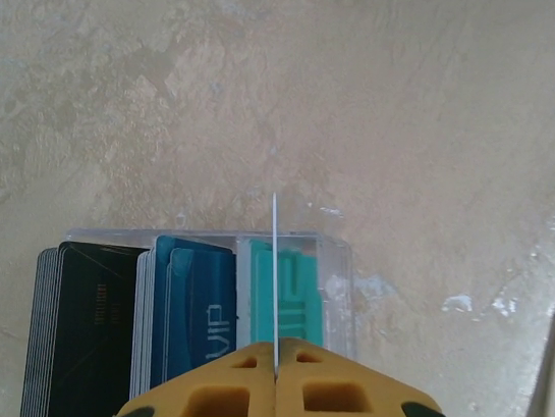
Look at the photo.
What's the z-distance of the surface at column 58, row 22 from the camera? Measure in m.

0.249 metres.

What depth does the camera see the surface at column 451, row 358 at? Measure in m.

0.194 metres.

Find the real distance, not the image one, between the surface at column 529, row 146 and the surface at column 212, row 342. Measure in m.

0.193 metres.

